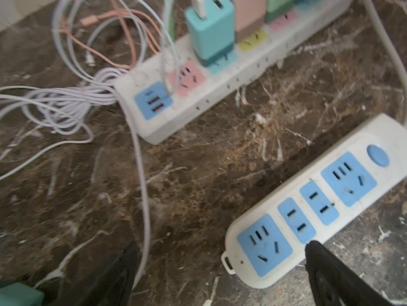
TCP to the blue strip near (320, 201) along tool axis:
5 cm.
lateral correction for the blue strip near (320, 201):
Right.
